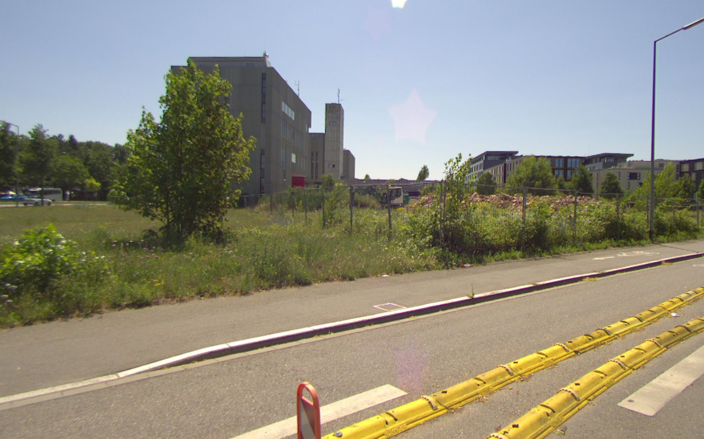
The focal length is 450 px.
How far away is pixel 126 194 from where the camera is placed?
43.7ft

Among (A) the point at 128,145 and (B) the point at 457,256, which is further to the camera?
(A) the point at 128,145

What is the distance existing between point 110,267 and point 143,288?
1.18 m

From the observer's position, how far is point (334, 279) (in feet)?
27.4

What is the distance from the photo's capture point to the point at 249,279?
7532 millimetres

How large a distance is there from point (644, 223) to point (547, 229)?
27.3 ft

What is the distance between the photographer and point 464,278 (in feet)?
28.7

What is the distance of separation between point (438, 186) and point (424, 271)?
3.54m

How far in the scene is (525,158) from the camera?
6675 centimetres

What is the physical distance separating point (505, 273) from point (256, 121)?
73255mm

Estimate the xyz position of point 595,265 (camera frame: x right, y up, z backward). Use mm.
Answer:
(6037, -1110, -10894)

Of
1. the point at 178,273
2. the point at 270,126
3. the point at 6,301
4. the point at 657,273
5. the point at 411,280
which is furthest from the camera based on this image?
the point at 270,126

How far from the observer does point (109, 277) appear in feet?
23.0

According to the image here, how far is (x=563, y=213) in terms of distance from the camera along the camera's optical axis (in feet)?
60.0

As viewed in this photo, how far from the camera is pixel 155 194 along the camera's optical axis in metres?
13.2

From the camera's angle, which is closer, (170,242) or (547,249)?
(170,242)

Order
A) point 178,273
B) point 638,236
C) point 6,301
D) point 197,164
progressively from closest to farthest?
point 6,301 < point 178,273 < point 197,164 < point 638,236

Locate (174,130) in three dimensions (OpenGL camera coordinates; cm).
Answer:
(-492, 239, -1280)

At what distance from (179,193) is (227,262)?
581 centimetres

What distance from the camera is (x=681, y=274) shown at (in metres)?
10.3

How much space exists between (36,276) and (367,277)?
514 centimetres

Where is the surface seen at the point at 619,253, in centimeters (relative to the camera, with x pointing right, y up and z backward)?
(848, -103, -1387)
